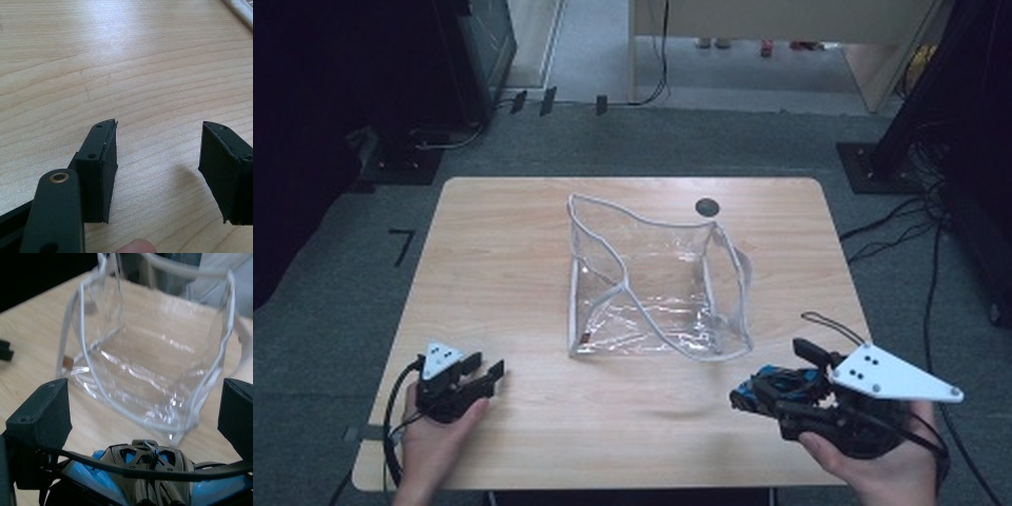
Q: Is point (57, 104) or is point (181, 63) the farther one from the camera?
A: Point (181, 63)
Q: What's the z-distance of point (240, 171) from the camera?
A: 6.6 centimetres
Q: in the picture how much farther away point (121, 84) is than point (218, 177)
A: 5.9 centimetres
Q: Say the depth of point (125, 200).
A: 10.2 centimetres
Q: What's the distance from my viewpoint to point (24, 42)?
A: 14.9 centimetres
